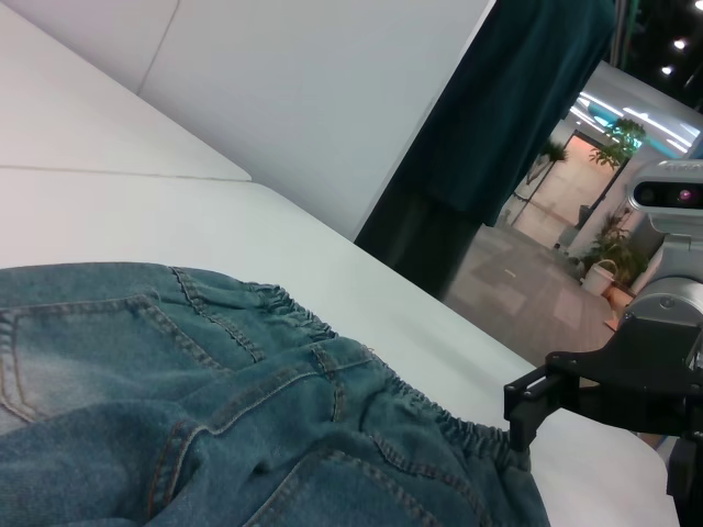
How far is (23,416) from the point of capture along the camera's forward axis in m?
0.282

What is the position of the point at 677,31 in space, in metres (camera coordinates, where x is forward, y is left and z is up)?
(3.999, -1.967, 1.397)

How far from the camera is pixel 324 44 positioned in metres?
0.864

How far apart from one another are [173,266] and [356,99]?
441 millimetres

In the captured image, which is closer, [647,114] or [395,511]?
[395,511]

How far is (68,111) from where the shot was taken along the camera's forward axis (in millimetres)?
712

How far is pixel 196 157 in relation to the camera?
2.667 ft

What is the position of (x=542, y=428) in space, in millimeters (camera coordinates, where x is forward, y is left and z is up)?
(598, -175, -144)

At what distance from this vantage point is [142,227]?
53.9 cm

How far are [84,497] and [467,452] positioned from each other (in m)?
0.270

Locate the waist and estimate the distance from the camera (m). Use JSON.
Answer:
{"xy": [439, 423], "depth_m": 0.454}

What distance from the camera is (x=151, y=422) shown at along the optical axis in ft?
0.877

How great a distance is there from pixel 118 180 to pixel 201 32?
1.265ft

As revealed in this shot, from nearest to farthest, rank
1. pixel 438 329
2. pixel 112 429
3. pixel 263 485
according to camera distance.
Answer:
pixel 112 429, pixel 263 485, pixel 438 329

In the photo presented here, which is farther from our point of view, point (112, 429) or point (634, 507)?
point (634, 507)

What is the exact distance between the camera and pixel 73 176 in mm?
563

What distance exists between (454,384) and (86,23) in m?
0.739

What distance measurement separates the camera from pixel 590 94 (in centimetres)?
411.1
